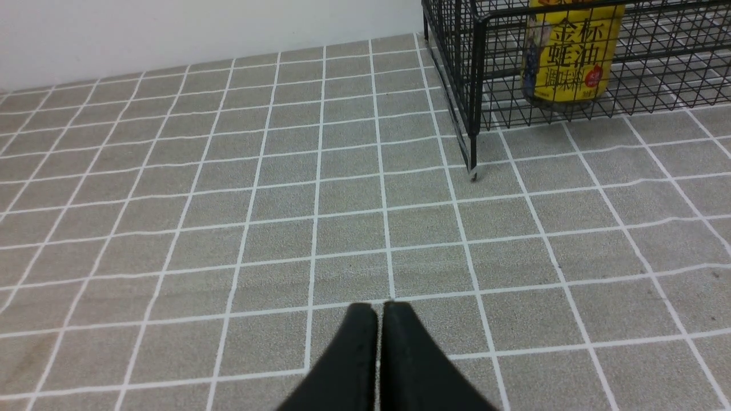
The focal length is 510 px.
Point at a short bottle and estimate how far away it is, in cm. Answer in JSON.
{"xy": [571, 57], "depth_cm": 37.8}
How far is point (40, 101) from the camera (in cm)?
52.0
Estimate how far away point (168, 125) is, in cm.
46.3
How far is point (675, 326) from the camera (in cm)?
26.7
